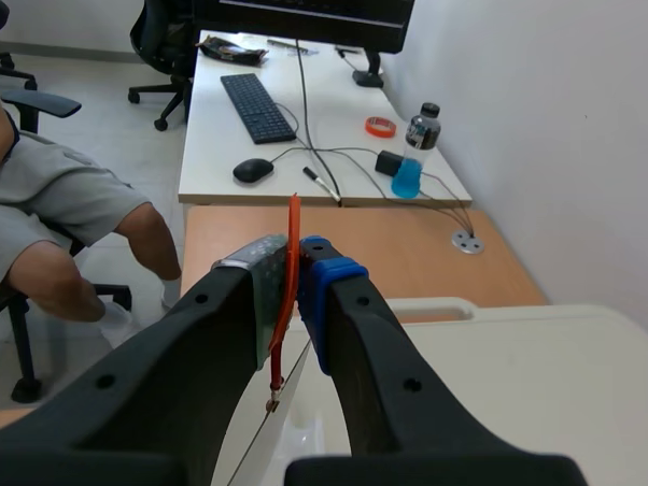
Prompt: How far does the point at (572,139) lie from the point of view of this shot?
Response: Approximately 75.9 centimetres

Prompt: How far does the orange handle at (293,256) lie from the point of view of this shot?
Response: Approximately 12.1 centimetres

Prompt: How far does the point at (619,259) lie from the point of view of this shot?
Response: Approximately 67.2 centimetres

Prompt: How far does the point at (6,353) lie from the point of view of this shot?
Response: Approximately 134.6 centimetres

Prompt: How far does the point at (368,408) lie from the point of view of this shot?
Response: Approximately 7.0 centimetres

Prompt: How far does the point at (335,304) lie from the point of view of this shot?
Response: Approximately 9.5 centimetres

